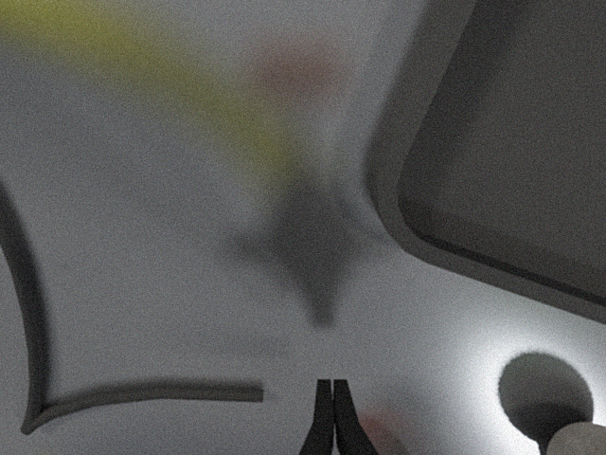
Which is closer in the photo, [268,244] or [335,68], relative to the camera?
[335,68]

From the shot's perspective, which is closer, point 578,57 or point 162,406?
point 578,57

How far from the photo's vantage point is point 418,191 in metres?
0.145

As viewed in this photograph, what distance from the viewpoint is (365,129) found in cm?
14.1

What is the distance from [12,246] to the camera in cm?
14.9

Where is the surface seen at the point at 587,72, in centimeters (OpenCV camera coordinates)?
(9.3, -5.1, 13.2)

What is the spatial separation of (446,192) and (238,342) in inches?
4.03

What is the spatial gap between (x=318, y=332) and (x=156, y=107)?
0.106 m

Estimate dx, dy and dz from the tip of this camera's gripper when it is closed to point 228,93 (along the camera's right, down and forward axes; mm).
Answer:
(-36, -105, -13)

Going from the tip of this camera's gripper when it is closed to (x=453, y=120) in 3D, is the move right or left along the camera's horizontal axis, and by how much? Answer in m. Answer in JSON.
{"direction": "right", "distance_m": 0.040}

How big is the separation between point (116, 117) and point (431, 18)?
109 millimetres

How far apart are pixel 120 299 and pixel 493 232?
14.7 centimetres

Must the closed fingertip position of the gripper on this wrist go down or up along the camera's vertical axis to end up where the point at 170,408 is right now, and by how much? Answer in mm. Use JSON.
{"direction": "down", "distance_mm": 21}

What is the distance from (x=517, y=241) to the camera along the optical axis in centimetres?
15.2

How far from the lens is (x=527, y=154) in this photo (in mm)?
141

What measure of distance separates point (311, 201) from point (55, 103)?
0.307 feet

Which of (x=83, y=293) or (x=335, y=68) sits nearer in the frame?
(x=335, y=68)

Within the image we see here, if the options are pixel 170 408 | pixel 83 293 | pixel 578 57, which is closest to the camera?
pixel 578 57

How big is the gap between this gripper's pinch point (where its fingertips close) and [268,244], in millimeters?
59

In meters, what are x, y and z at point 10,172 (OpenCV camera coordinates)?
(-0.104, -0.020, 0.144)

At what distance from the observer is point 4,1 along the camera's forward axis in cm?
12.6

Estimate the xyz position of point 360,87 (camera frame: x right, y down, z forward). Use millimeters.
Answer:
(19, -47, 136)

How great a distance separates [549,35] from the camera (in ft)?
0.421

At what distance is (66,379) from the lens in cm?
17.5

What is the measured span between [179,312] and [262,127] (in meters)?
0.082

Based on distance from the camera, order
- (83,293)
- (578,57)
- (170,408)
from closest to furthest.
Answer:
1. (578,57)
2. (83,293)
3. (170,408)

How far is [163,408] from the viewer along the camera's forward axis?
181 millimetres
